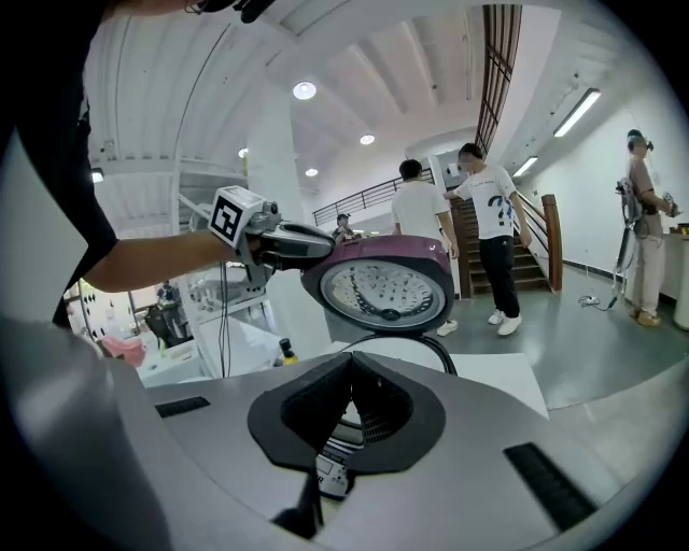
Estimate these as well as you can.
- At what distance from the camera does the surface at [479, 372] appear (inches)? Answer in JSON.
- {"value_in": 14.7}
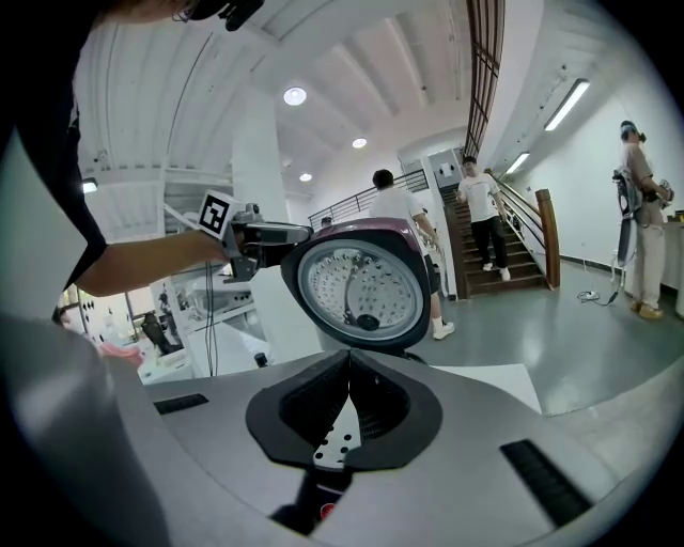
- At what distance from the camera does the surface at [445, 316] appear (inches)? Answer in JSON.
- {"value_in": 70.5}
